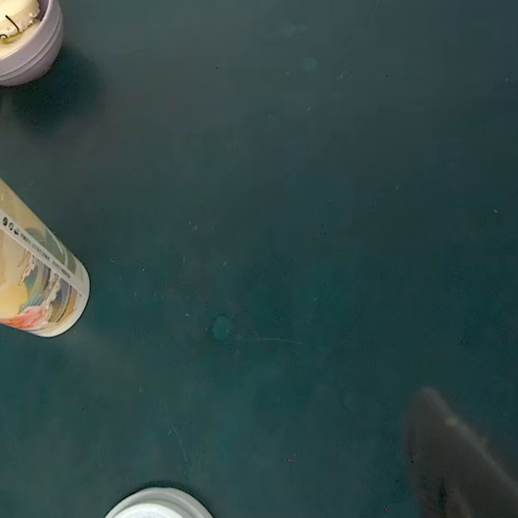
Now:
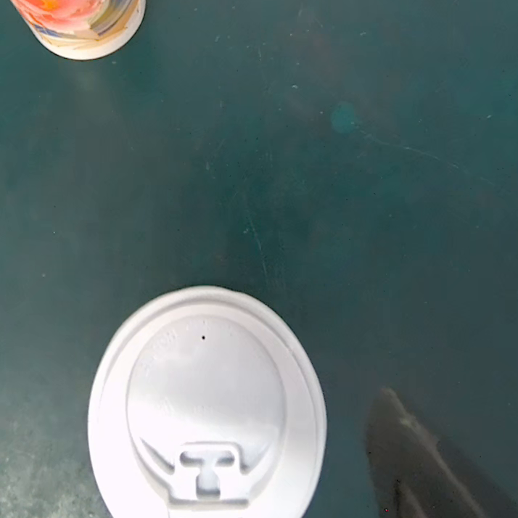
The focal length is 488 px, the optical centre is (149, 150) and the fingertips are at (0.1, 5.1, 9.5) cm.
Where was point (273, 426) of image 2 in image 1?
out of view
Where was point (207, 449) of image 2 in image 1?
out of view
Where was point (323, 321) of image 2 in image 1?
[228, 486]
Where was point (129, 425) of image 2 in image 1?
out of view
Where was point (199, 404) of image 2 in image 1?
out of view
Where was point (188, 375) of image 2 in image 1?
out of view
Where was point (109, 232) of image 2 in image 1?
[84, 456]
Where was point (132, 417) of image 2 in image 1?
out of view
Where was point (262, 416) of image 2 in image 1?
out of view
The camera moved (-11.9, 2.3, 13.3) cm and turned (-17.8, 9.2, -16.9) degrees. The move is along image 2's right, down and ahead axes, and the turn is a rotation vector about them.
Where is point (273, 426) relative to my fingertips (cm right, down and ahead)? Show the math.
Match in image 1: out of view, so can't triangulate
Depth ≈ 18.5 cm
Right of the camera ≈ 4.7 cm
Down from the camera ≈ 9.8 cm
From the fingertips = (right, down, depth) − fingertips = (4.7, 9.8, 18.5) − (0.1, 5.1, 9.5) = (4.6, 4.7, 9.0) cm
Between the fingers? no
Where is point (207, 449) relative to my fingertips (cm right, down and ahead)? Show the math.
Match in image 1: out of view, so can't triangulate
Depth ≈ 18.4 cm
Right of the camera ≈ 2.2 cm
Down from the camera ≈ 10.5 cm
From the fingertips = (right, down, depth) − fingertips = (2.2, 10.5, 18.4) − (0.1, 5.1, 9.5) = (2.1, 5.4, 8.9) cm
Between the fingers? no
